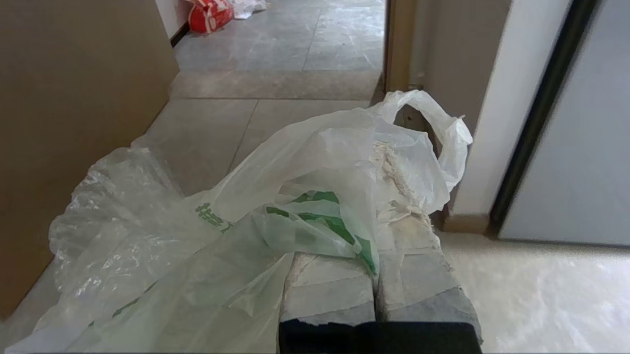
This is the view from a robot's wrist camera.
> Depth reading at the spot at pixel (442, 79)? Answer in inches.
42.7 inches
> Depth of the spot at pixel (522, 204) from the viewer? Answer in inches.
33.0 inches
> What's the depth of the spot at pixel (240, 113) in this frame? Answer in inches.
58.7 inches
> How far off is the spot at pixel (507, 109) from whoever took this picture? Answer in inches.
28.4 inches
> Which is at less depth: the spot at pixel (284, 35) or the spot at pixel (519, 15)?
the spot at pixel (519, 15)
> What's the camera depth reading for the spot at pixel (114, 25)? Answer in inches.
49.6 inches
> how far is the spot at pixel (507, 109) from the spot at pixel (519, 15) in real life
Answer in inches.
7.5 inches
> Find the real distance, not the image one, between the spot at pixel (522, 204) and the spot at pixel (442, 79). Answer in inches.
17.6 inches
